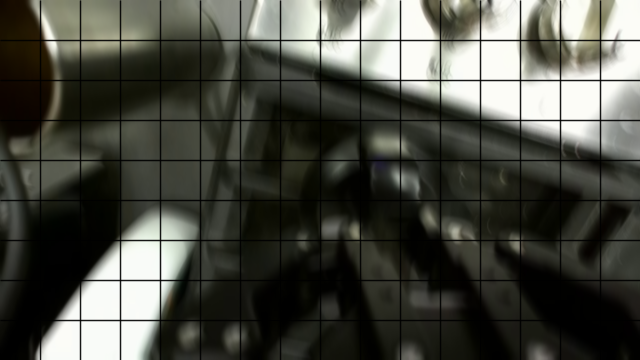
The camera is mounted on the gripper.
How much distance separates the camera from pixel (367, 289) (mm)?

Roughly 90 mm.

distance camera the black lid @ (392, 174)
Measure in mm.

Roughly 154 mm.

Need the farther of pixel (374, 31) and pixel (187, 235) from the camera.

Pixel (187, 235).

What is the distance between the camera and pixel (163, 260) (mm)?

Roughly 253 mm.

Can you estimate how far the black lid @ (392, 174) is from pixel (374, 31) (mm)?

Roughly 113 mm.

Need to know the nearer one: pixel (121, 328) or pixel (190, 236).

Pixel (121, 328).

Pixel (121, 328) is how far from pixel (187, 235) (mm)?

Roughly 98 mm.

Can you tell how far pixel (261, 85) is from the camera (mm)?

Roughly 200 mm.

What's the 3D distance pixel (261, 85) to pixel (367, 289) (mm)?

Roughly 142 mm.

